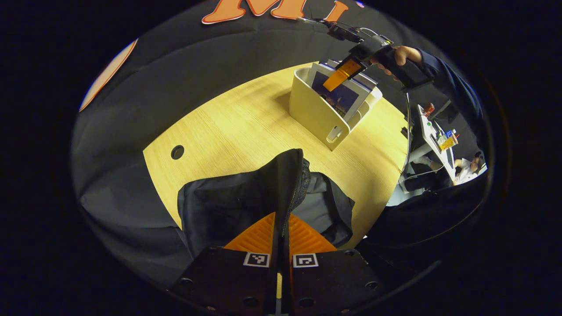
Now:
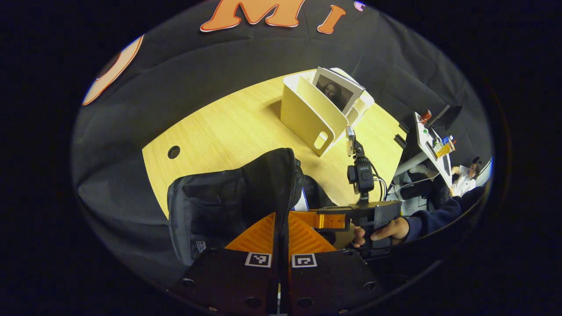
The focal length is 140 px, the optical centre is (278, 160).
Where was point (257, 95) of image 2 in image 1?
[263, 88]
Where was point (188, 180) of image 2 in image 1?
[199, 184]
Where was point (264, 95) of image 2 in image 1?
[270, 88]
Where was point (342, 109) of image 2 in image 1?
[353, 102]
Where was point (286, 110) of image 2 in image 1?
[295, 104]
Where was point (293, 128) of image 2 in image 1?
[304, 123]
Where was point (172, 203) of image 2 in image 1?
[184, 209]
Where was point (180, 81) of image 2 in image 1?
[180, 77]
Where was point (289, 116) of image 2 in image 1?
[299, 110]
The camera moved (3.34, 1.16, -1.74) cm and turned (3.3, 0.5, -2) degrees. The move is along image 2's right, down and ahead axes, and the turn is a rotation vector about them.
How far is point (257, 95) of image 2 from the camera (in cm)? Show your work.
In image 1: (263, 88)
Lens distortion: too large to triangulate
Depth ≈ 57.8 cm
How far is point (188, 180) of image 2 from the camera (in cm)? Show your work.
In image 1: (199, 184)
Lens distortion: too large to triangulate
Depth ≈ 31.7 cm
